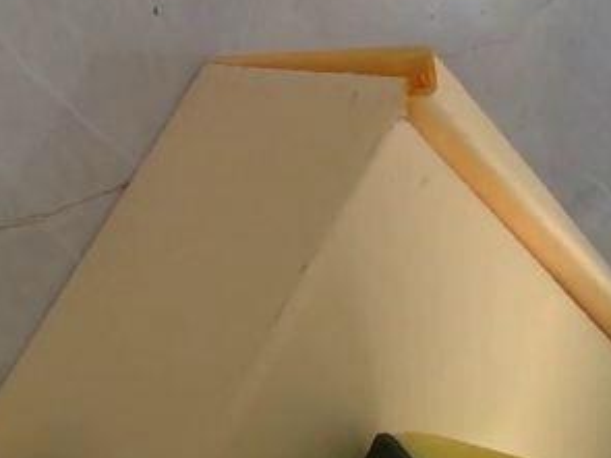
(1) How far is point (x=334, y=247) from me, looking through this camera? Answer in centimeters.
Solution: Roughly 8.3 centimetres from the viewpoint.
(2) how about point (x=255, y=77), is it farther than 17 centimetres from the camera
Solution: No
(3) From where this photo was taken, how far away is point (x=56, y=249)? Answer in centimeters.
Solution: I'd estimate 10.8 centimetres.
